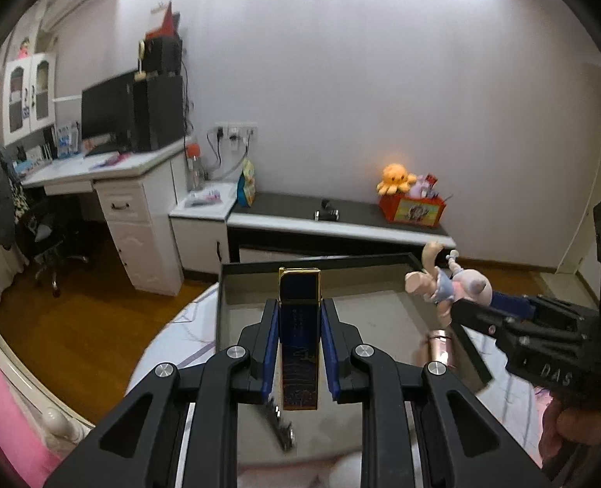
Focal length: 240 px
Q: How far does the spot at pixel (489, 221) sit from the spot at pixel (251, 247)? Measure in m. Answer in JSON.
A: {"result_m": 1.688}
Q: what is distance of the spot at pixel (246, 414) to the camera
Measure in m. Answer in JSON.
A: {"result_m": 0.190}
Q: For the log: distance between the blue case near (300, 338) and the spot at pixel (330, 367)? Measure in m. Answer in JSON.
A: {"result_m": 0.032}
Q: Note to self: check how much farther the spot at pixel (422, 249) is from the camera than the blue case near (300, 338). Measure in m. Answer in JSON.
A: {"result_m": 1.001}
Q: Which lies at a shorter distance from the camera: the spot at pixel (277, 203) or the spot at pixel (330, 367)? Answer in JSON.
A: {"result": "spot at pixel (330, 367)"}
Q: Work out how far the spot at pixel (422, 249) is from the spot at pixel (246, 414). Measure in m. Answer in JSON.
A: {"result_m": 1.145}
